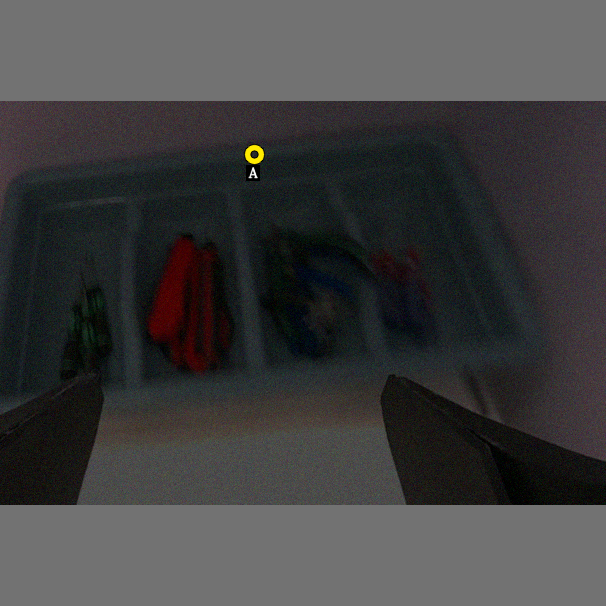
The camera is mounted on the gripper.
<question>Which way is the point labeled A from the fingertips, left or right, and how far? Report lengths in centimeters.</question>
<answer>right: 1.6</answer>
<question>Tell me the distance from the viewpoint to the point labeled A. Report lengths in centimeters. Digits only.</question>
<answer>54.4</answer>
